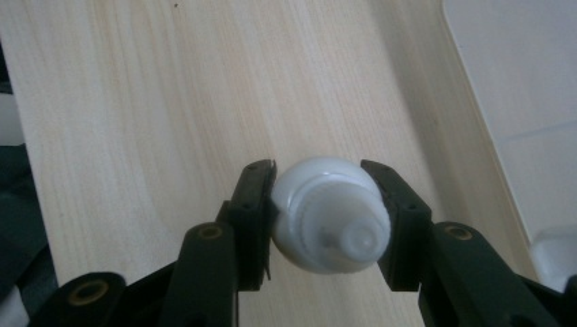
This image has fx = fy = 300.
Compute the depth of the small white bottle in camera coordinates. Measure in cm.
~6.8 cm
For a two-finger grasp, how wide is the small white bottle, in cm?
~2.9 cm
